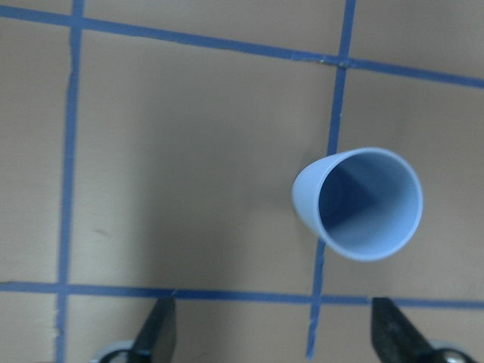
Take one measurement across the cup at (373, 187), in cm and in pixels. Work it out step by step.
Physical size ≈ 8.4 cm
Endpoints: (322, 239), (403, 158)
Apparent size = √((403 - 322)² + (239 - 158)²) = 115 px
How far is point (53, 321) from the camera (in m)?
0.324
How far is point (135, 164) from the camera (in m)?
0.323
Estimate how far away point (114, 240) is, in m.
0.326
